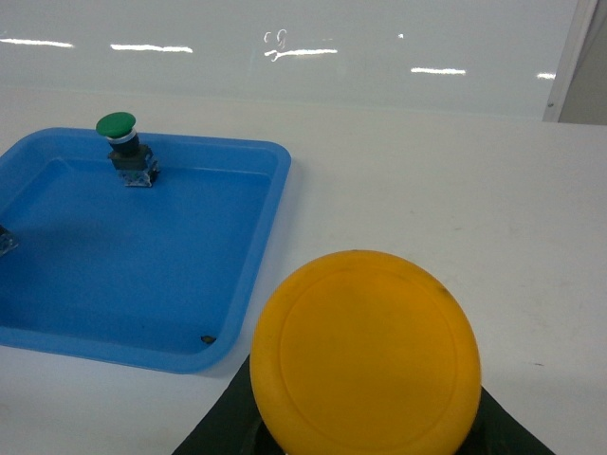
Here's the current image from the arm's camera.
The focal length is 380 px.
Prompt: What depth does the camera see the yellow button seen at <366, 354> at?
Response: That's 63 mm.

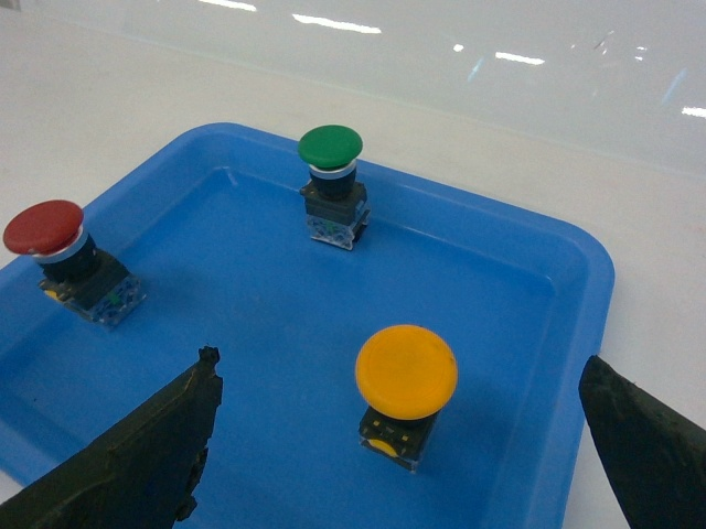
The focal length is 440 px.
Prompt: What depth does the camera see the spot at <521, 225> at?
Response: That's 274 mm.

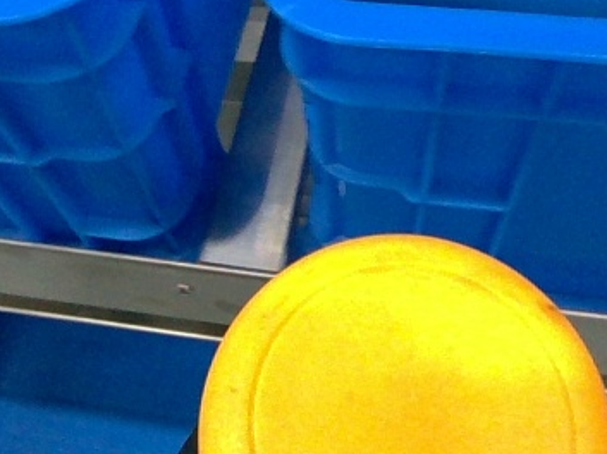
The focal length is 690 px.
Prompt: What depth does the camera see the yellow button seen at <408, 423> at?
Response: That's 65 mm.

